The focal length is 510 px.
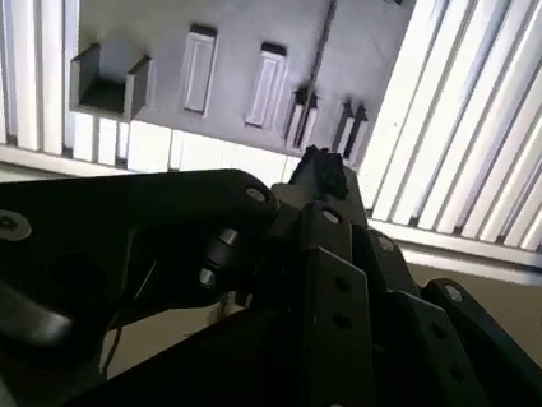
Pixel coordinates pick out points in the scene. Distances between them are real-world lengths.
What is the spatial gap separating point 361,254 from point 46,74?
0.316 meters

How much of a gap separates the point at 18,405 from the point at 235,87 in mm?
305

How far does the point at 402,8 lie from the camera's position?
12.52 inches

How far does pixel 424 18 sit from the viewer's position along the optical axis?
327 mm

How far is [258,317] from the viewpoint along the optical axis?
0.282ft

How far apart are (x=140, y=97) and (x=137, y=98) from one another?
0.036 feet

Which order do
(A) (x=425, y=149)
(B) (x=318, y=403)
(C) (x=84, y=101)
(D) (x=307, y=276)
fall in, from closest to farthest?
(B) (x=318, y=403), (D) (x=307, y=276), (C) (x=84, y=101), (A) (x=425, y=149)

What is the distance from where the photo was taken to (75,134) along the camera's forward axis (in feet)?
1.256

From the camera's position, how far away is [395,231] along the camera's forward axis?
0.415 m

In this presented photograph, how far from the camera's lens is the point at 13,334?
0.068 meters

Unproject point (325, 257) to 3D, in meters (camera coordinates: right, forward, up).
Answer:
(0.011, 0.096, -0.010)

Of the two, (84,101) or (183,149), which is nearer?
(84,101)

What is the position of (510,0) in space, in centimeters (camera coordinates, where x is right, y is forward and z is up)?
(15.7, 31.8, 13.3)

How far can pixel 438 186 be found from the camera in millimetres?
390

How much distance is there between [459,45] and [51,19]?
0.273 m

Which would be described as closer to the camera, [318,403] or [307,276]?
[318,403]

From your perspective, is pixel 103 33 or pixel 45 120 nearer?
pixel 103 33

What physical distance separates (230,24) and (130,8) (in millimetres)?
64

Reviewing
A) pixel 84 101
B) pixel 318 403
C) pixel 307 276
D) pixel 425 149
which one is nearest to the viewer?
pixel 318 403

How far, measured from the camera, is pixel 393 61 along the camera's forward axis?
337 millimetres

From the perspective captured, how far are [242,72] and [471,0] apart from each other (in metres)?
0.158

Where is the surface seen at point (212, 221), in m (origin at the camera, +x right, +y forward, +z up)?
(-0.011, 0.099, -0.003)

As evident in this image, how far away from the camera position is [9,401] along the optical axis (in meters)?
0.064
